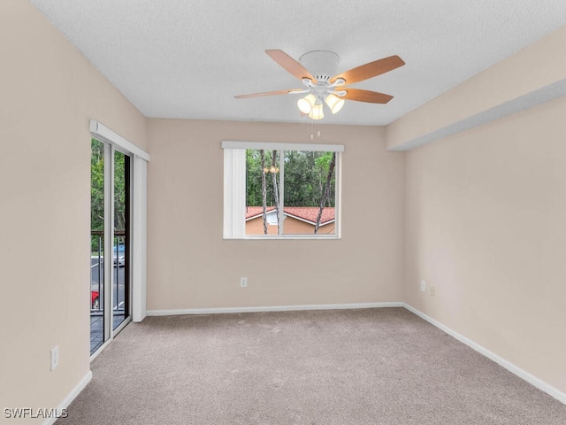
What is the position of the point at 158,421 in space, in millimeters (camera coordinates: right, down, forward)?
(-747, 1252, 2008)

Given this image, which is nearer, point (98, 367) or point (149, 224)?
point (98, 367)

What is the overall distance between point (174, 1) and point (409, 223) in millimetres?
3547

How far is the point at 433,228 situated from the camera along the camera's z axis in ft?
12.3

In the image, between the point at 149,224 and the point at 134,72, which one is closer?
the point at 134,72

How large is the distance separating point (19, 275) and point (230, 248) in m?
2.52

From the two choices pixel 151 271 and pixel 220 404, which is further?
pixel 151 271

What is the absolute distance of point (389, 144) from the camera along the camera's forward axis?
4242mm

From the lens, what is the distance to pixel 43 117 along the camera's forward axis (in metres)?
1.86

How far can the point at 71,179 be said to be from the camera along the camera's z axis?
218cm

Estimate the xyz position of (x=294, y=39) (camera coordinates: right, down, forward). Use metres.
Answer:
(0.07, -1.08, 2.10)

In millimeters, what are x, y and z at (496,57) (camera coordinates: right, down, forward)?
(1510, -1091, 2361)

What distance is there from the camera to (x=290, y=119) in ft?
13.1

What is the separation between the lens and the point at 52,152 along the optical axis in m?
1.96

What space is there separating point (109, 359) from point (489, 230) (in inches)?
135

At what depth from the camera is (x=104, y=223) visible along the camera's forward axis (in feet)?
9.70

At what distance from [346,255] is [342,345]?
4.56 ft

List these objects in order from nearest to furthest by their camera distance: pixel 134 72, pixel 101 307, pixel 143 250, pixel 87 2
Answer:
pixel 87 2 → pixel 134 72 → pixel 101 307 → pixel 143 250

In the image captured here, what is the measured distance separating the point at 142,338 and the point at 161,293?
761 millimetres

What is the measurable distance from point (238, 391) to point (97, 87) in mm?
2495

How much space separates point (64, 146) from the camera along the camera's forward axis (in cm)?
209

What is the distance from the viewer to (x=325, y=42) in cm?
212

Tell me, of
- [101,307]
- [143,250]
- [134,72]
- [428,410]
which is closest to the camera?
[428,410]
